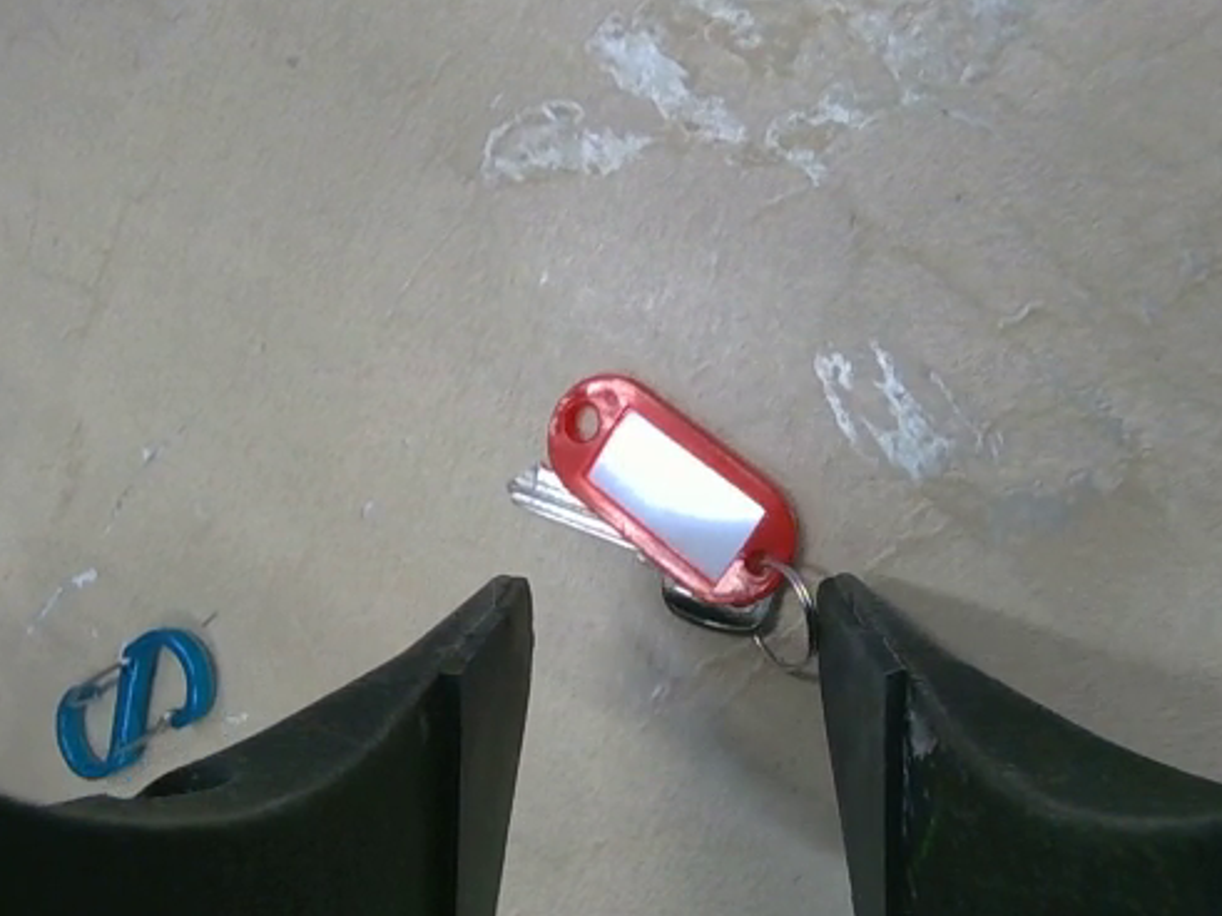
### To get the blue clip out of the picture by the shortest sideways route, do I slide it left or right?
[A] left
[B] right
[A] left

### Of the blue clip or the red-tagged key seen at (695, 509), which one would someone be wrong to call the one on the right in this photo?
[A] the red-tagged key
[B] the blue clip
[B] the blue clip

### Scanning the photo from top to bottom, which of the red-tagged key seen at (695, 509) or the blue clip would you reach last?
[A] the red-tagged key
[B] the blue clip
[B] the blue clip

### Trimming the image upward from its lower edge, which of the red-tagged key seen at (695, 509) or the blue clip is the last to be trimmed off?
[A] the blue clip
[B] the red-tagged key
[B] the red-tagged key

